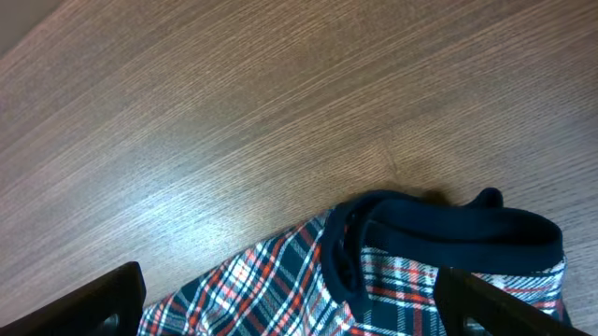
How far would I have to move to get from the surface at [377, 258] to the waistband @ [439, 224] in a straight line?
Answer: About 5.4 cm.
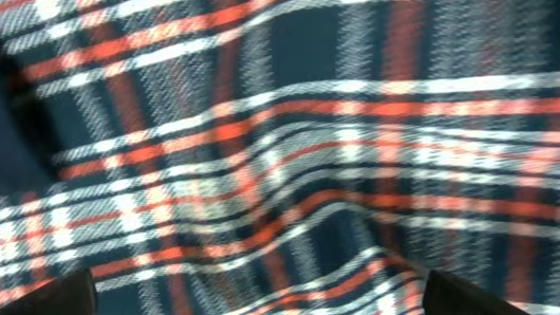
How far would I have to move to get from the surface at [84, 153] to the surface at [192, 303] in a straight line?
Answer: About 7.7 cm.
